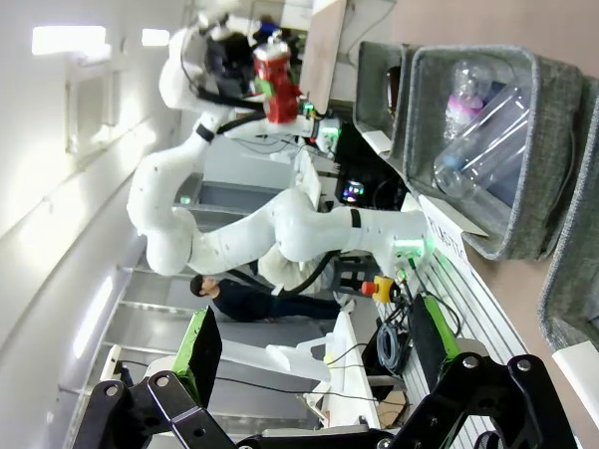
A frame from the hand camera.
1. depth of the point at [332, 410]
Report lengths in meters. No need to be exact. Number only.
1.15
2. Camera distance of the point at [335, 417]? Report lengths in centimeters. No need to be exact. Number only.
111
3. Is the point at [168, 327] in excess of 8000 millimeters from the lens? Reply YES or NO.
NO
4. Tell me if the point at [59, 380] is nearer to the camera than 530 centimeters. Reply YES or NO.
YES
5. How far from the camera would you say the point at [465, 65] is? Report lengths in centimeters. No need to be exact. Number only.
48
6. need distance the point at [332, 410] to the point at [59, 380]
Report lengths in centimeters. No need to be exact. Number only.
236
